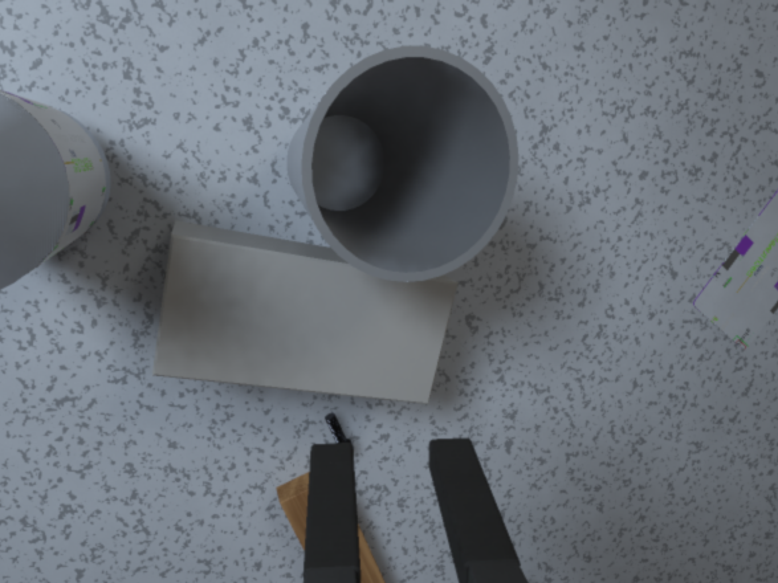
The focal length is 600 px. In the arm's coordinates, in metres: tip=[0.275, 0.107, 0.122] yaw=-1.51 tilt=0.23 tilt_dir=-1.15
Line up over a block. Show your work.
Block: at (296, 318)
Going straight down, the gripper lands at: (304, 320)
Gap right in the image ≈ -0.003 m
Gap up in the image ≈ 0.001 m
Image right, in the arm's axes = (cos(yaw), sin(yaw)) = (cos(-1.51), sin(-1.51)) = (0.061, -0.998)
Image up, in the arm's axes = (-sin(yaw), cos(yaw)) = (0.998, 0.061)
Move = gap right * image right + gap up * image up = -0.003 * (0.061, -0.998) + 0.001 * (0.998, 0.061) = (0.001, 0.003) m
New position = tip + move = (0.275, 0.107) + (0.001, 0.003) = (0.276, 0.110) m
Distance to move = sqrt(0.001^2 + 0.003^2) = 0.003 m
Lined up before moving (within 0.02 m)? 0.003 < 0.02, so yes
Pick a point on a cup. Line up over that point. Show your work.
Cup: at (407, 163)
Going straight down, the gripper lands at: (304, 320)
Gap right in the image ≈ 0.052 m
Gap up in the image ≈ 0.059 m
Image right, in the arm's axes = (cos(yaw), sin(yaw)) = (cos(-1.51), sin(-1.51)) = (0.061, -0.998)
Image up, in the arm's axes = (-sin(yaw), cos(yaw)) = (0.998, 0.061)
Move = gap right * image right + gap up * image up = 0.052 * (0.061, -0.998) + 0.059 * (0.998, 0.061) = (0.062, -0.048) m
New position = tip + move = (0.275, 0.107) + (0.062, -0.048) = (0.337, 0.059) m
Distance to move = sqrt(0.062^2 + (-0.048)^2) = 0.078 m
Lined up before moving (within 0.02 m)? 0.078 >= 0.02, so no
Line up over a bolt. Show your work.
Bolt: at (335, 428)
Going straight down, the gripper lands at: (304, 320)
Gap right in the image ≈ 0.020 m
Gap up in the image ≈ -0.070 m
Image right, in the arm's axes = (cos(yaw), sin(yaw)) = (cos(-1.51), sin(-1.51)) = (0.061, -0.998)
Image up, in the arm's axes = (-sin(yaw), cos(yaw)) = (0.998, 0.061)
Move = gap right * image right + gap up * image up = 0.020 * (0.061, -0.998) + (-0.070) * (0.998, 0.061) = (-0.069, -0.024) m
New position = tip + move = (0.275, 0.107) + (-0.069, -0.024) = (0.206, 0.083) m
Distance to move = sqrt((-0.069)^2 + (-0.024)^2) = 0.073 m
Lined up before moving (within 0.02 m)? 0.073 >= 0.02, so no
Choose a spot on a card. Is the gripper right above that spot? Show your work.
Card: at (764, 266)
Going straight down, the gripper lands at: (304, 320)
Gap right in the image ≈ 0.280 m
Gap up in the image ≈ -0.009 m (as if seen from straight overhead; perspective puts the point's pixel above the landing spot)
Image right, in the arm's axes = (cos(yaw), sin(yaw)) = (cos(-1.51), sin(-1.51)) = (0.061, -0.998)
Image up, in the arm's axes = (-sin(yaw), cos(yaw)) = (0.998, 0.061)
Move = gap right * image right + gap up * image up = 0.280 * (0.061, -0.998) + (-0.009) * (0.998, 0.061) = (0.008, -0.280) m
New position = tip + move = (0.275, 0.107) + (0.008, -0.280) = (0.283, -0.173) m
Distance to move = sqrt(0.008^2 + (-0.280)^2) = 0.280 m
Lined up (within 0.02 m)? 0.280 >= 0.02, so no
